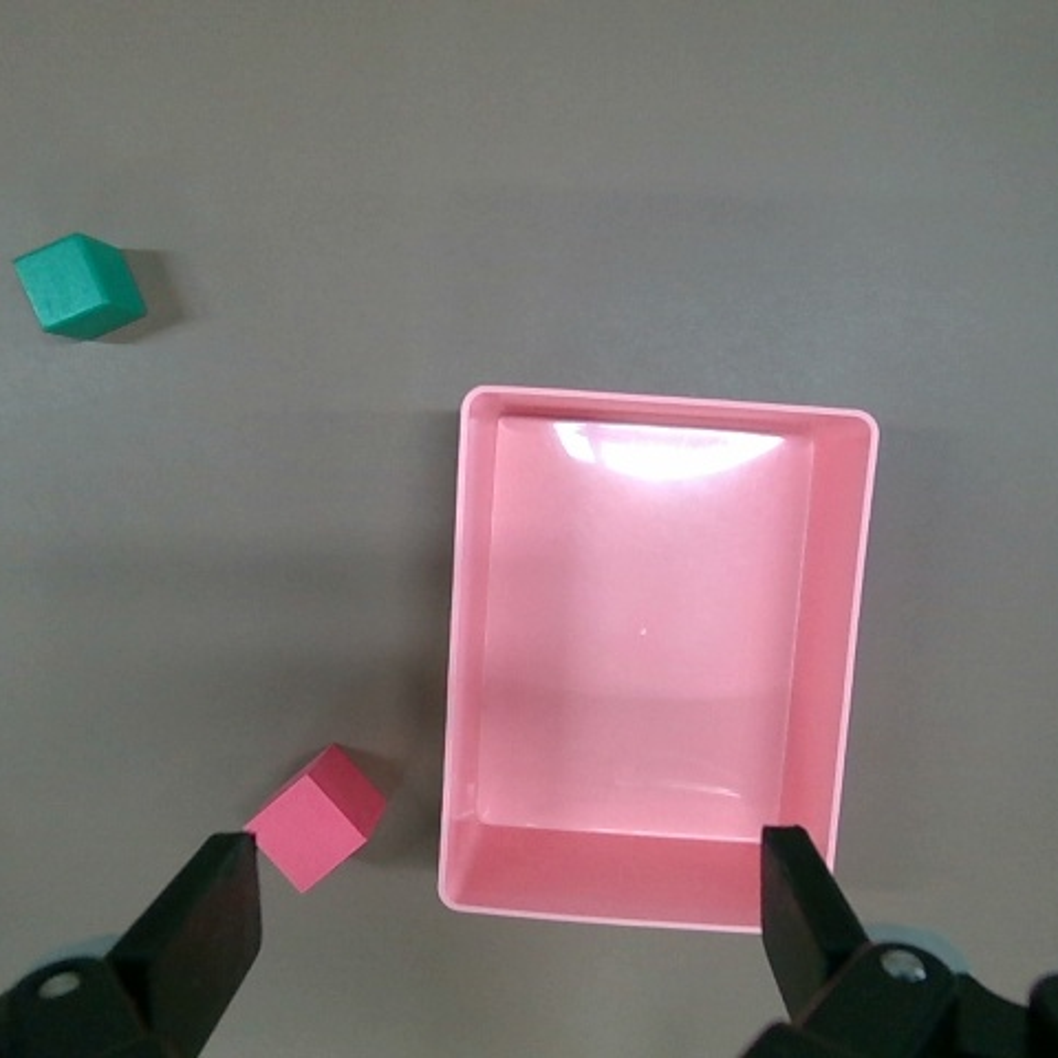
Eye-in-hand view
If the pink-red cube at pixel [325, 814] were exchanged with the green cube at pixel [80, 285], would the pink-red cube at pixel [325, 814] have to travel rightward in the camera's view? -> No
Would moving the green cube at pixel [80, 285] rightward in the camera view bring it horizontally closer to the pink-red cube at pixel [325, 814]? -> Yes
